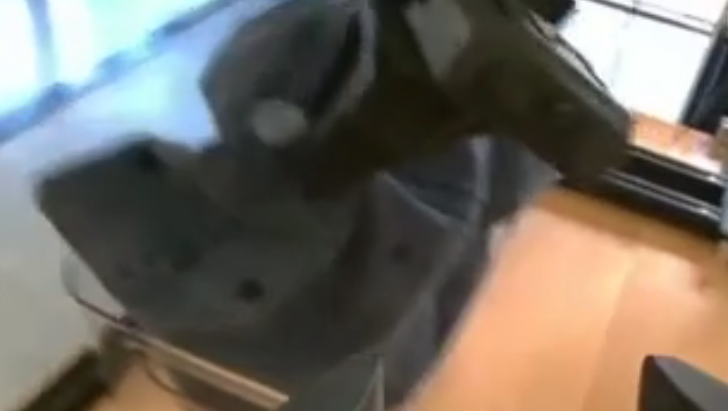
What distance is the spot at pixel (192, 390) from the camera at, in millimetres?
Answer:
~340 mm.
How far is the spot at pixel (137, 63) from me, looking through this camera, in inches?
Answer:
~96.6 in.
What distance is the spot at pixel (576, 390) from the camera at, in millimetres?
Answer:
~460 mm.
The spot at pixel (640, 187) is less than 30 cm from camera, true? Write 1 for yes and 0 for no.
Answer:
0
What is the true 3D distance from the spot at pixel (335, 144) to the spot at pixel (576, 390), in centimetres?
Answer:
~26.9 cm.
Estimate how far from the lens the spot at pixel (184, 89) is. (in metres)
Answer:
~2.388 m.
